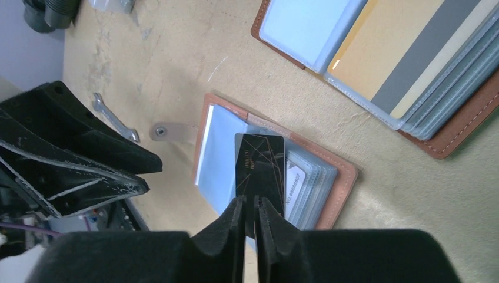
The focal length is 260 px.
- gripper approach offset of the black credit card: 3.6 cm
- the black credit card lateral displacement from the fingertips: 0.7 cm right
